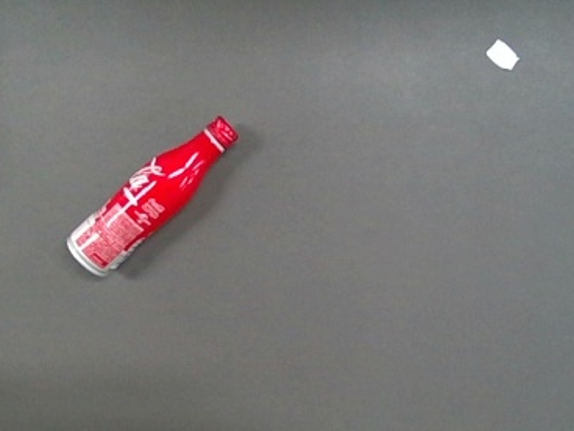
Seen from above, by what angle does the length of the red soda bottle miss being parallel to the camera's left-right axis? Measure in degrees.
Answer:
42 degrees.
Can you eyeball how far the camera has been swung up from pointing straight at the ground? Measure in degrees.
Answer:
1 degree.
